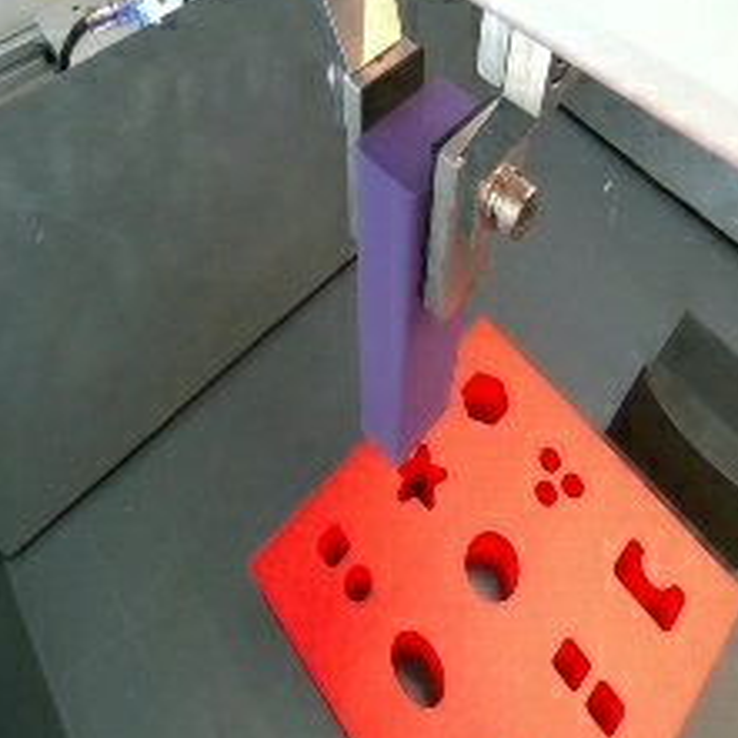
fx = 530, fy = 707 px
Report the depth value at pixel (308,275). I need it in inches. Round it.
~19 inches
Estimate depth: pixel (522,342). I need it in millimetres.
~470 millimetres
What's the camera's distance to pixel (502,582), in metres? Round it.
~0.36 metres
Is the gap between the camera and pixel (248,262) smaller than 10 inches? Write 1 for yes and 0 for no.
0
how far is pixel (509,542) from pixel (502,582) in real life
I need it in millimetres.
~31 millimetres
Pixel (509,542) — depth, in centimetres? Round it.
~35 centimetres
